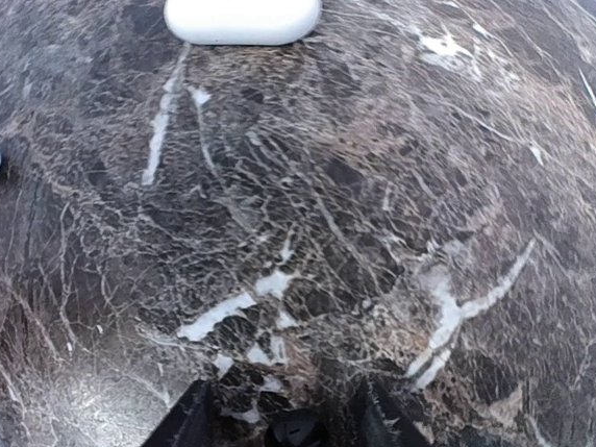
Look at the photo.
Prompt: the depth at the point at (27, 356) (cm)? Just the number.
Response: 9.7

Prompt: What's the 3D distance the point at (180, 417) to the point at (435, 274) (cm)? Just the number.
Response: 8.7

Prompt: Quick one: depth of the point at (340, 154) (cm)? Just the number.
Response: 12.4

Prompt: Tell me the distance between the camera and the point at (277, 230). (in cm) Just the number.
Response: 11.5

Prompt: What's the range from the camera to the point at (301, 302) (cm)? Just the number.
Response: 10.8

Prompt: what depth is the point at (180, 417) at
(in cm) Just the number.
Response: 7.1

